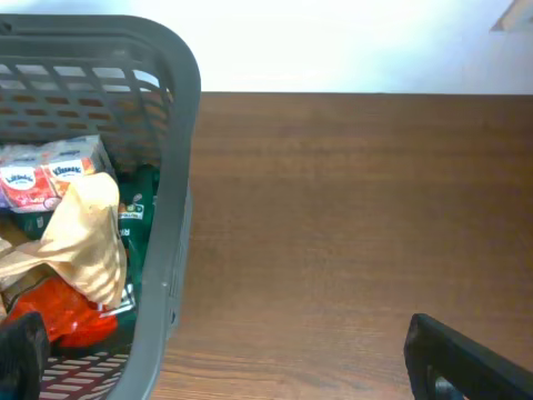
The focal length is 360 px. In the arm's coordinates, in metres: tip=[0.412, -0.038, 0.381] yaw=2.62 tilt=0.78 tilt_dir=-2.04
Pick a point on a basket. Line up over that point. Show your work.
Basket: at (10, 78)
Going straight down, the gripper lands at: (243, 331)
Offset right in the picture ~ -0.215 m
Offset up in the picture ~ 0.221 m
Picture right, in the arm's axes = (cos(yaw), sin(yaw)) = (cos(2.62), sin(2.62)) = (-0.867, 0.498)
Picture up, in the arm's axes = (-sin(yaw), cos(yaw)) = (-0.498, -0.867)
Move = offset right * picture right + offset up * picture up = -0.215 * (-0.867, 0.498) + 0.221 * (-0.498, -0.867) = (0.076, -0.299) m
Target = tip + move = (0.412, -0.038) + (0.076, -0.299) = (0.488, -0.337) m
Distance to move = sqrt(0.076**2 + (-0.299)**2) = 0.309 m
Lined up before the move (within 0.02 m)? 0.309 >= 0.02, so no
